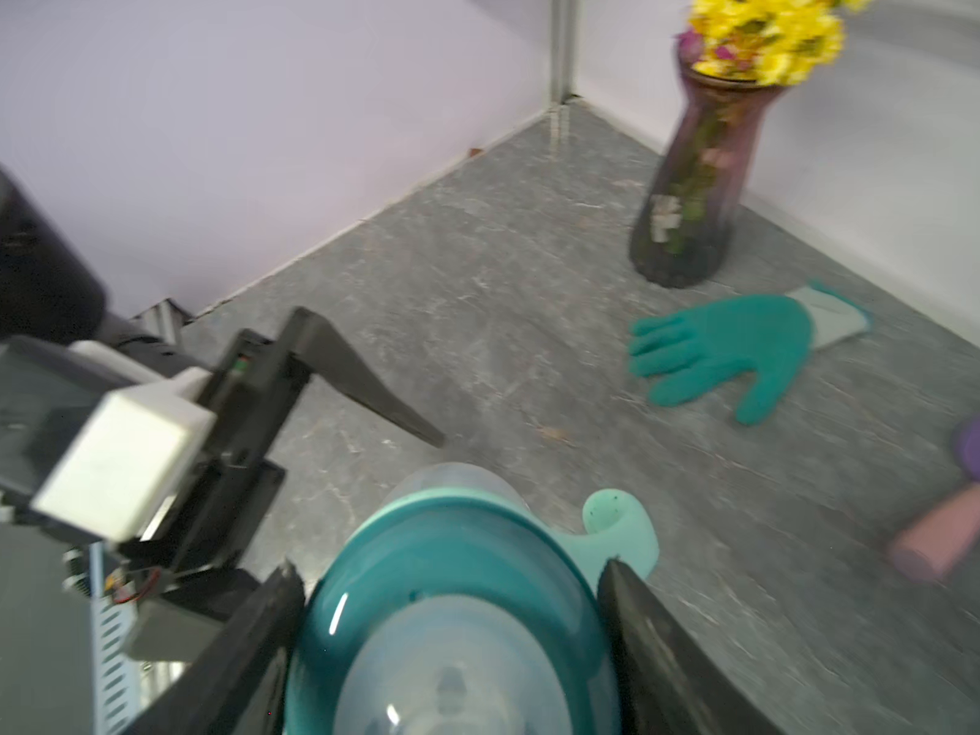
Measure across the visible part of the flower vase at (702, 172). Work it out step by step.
True span ~ 19.9 cm
Opposite edges: (671, 286), (728, 80)
Apparent span = sqrt((728 - 671)**2 + (286 - 80)**2) = 214 px
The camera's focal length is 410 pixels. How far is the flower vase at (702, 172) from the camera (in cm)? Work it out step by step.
Distance from the camera = focal length * true span / apparent span = 410 * 19.9 / 214 = 38.1 cm
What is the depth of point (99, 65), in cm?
42.3
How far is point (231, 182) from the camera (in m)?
0.547
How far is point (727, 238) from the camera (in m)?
0.425
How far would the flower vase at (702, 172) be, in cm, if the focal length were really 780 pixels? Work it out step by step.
Distance from the camera = focal length * true span / apparent span = 780 * 19.9 / 214 = 72.5 cm
